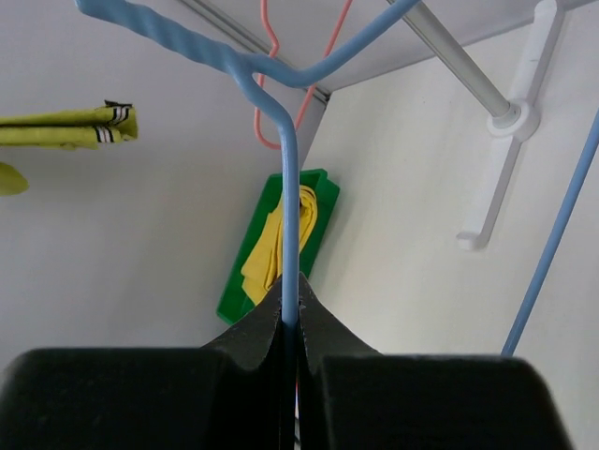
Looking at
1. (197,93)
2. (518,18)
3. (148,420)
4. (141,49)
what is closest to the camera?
(148,420)

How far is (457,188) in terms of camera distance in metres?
0.536

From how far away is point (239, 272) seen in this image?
902 mm

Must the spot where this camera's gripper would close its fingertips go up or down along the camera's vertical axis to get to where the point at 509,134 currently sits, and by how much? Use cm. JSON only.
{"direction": "up", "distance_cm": 14.2}

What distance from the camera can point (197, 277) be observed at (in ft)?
2.980

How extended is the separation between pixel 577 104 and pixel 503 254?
0.667ft

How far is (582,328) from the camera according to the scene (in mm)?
355

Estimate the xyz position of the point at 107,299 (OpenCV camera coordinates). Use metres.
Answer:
(-0.429, 0.159, 0.812)

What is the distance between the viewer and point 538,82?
485 millimetres

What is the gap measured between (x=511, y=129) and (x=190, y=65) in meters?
0.698

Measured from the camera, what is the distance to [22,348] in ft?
2.435

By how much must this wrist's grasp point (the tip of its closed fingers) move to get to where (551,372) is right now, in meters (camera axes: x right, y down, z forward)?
(0.255, 0.123, 0.212)

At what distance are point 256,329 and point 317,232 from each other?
65.6 cm

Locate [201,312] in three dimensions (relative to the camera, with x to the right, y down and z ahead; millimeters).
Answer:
(-246, 213, 923)

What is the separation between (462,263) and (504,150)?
0.517ft

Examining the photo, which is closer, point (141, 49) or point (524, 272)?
point (524, 272)

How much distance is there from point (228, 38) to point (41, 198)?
55.0 centimetres

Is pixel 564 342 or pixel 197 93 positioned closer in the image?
pixel 564 342

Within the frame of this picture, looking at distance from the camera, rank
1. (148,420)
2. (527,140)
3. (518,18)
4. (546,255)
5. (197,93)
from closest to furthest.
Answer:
(148,420) < (546,255) < (527,140) < (518,18) < (197,93)

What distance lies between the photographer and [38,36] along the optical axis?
27.78 inches

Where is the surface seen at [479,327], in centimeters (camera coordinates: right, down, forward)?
(21.5, 11.9, 43.5)

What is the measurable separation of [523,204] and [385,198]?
0.240 meters

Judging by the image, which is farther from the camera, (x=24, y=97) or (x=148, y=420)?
(x=24, y=97)

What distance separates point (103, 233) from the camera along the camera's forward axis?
0.795 m

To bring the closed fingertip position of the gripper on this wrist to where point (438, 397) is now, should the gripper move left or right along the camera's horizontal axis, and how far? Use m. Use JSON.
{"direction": "right", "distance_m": 0.016}

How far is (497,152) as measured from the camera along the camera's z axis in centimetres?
48.3

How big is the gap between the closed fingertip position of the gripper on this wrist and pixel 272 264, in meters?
0.605
